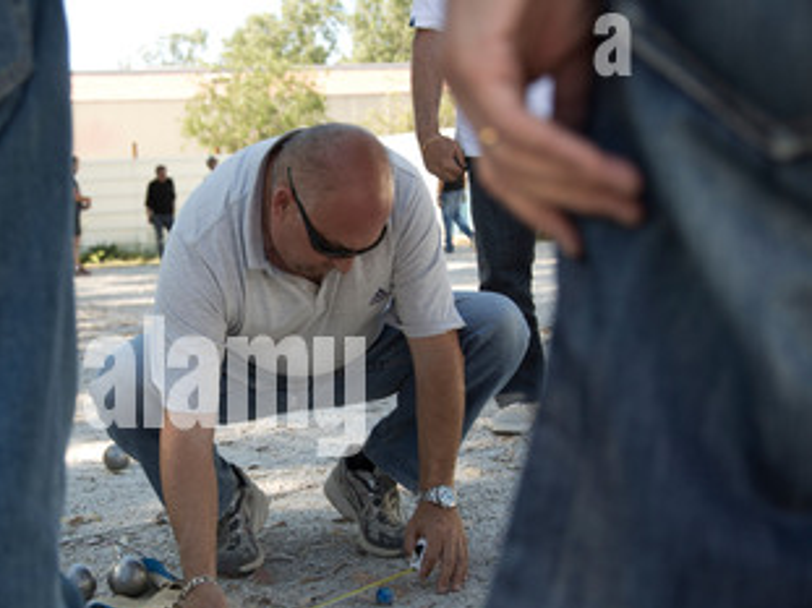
- Please report the distance between the lens and the man's sneaker at (241, 531). Give it in meters. Number only.
= 2.6
- how much further is the kneeling man at (353, 335) than point (35, 340) from the cam
Give it in meters. Number only.
= 1.1
- Which is closest to the camera between point (776, 523) and the sunglasses at (319, 238)?
= point (776, 523)
- Of the blue jeans at (385, 382) and point (776, 6), which sits deeper in the scene?
= blue jeans at (385, 382)
